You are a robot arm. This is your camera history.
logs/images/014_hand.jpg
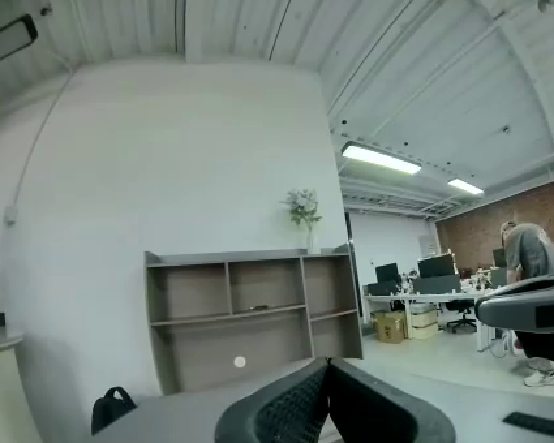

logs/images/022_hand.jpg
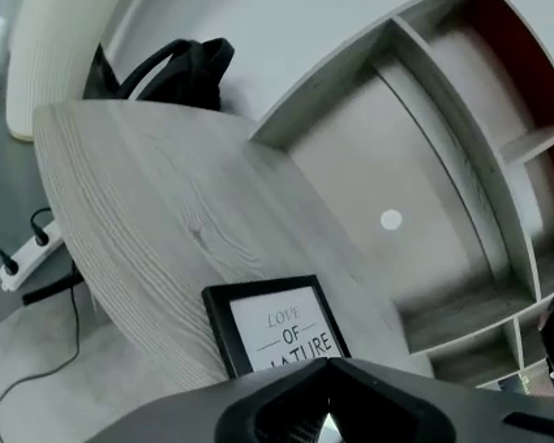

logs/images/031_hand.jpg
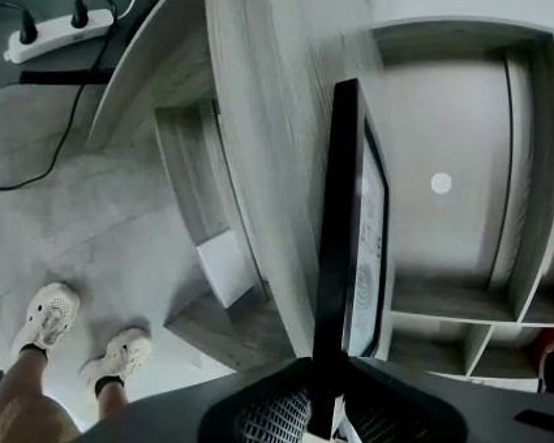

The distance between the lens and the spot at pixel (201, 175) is 51 cm.
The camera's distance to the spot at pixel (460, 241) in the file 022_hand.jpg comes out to 33 cm.
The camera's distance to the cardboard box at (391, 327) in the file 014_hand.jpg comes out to 283 cm.
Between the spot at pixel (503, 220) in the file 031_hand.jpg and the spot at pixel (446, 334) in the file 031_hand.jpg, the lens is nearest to the spot at pixel (503, 220) in the file 031_hand.jpg.
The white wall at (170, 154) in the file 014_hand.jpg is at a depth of 105 cm.
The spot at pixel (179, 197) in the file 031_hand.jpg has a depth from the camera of 47 cm.
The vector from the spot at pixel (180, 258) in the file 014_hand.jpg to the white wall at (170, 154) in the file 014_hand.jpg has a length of 56 cm.
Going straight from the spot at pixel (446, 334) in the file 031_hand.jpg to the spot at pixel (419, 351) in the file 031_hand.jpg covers 12 cm.
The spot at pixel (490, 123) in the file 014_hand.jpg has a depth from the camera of 176 cm.
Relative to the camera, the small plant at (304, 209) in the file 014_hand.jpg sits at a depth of 92 cm.
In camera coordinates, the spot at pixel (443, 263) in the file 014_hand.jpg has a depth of 220 cm.
